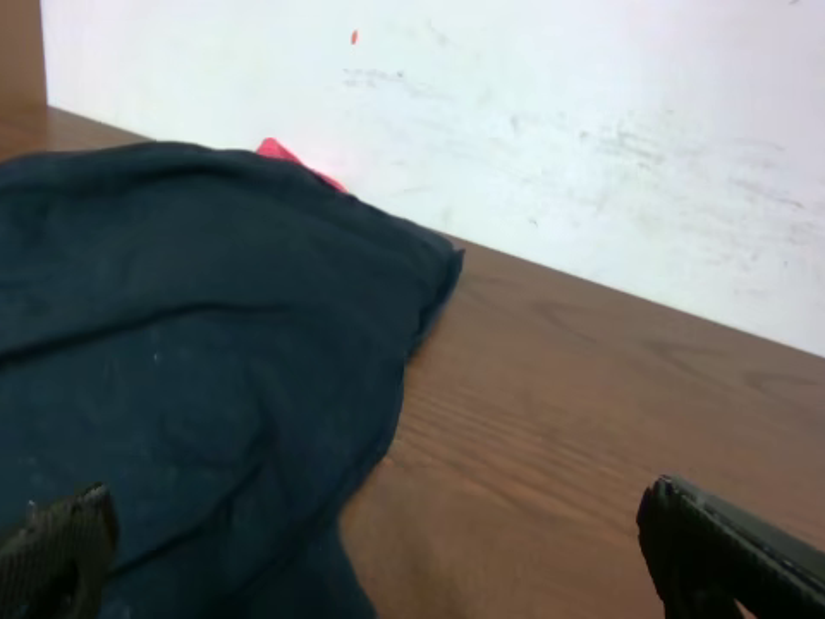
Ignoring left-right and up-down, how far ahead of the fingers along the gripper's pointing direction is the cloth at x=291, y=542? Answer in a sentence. The approach depth from the fingertips to the cloth at x=291, y=542 is about 96 mm.
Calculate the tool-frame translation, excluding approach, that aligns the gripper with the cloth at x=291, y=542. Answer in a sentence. The sideways and vertical offset from the gripper's axis to the cloth at x=291, y=542 is 37 mm left and 118 mm down.
